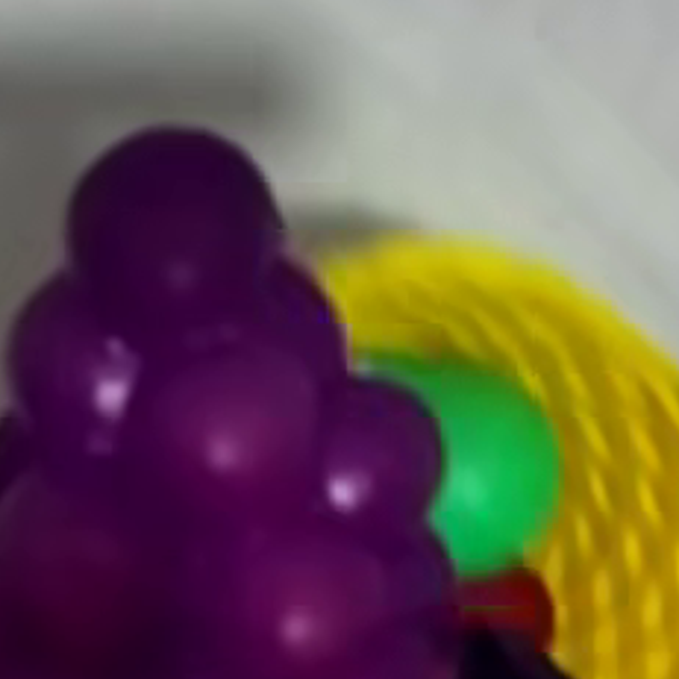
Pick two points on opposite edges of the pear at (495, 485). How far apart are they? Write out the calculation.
Physical size ≈ 6.0 cm
Edge pixels: (440, 360), (526, 554)
Size in the image = sqrt((526 - 440)^2 + (554 - 360)^2) = 212 px
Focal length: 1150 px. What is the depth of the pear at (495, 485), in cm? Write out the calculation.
Depth = focal length * physical size / size in the image = 1150 * 6.0 / 212 = 32.5 cm
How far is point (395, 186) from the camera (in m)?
0.353
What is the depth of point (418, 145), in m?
0.354
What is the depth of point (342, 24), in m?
0.344
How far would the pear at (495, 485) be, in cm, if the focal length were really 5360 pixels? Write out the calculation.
Depth = focal length * physical size / size in the image = 5360 * 6.0 / 212 = 151.7 cm
